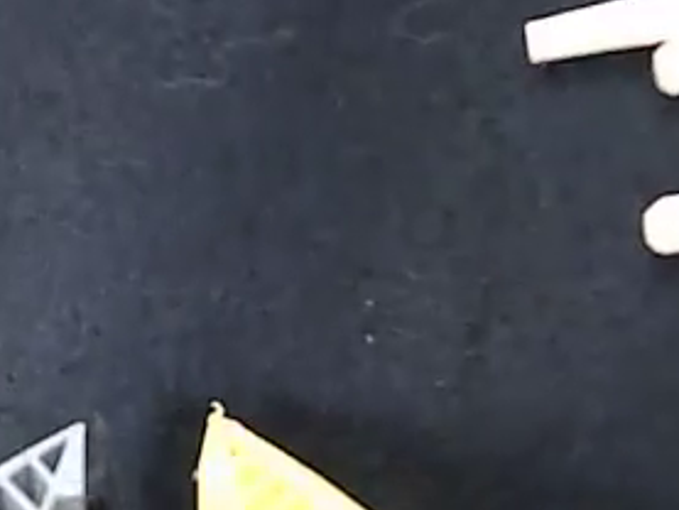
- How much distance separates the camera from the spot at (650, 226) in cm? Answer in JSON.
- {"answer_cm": 11.8}
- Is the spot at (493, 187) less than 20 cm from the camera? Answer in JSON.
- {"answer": true}
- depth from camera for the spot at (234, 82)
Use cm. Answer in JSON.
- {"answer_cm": 12.3}
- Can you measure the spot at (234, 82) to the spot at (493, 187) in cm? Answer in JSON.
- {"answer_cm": 3.0}
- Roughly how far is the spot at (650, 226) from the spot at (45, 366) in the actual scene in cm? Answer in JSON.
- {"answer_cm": 6.7}
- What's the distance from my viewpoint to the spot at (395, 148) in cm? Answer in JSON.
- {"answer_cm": 12.1}
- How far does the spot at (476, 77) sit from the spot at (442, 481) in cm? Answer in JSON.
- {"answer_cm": 4.3}
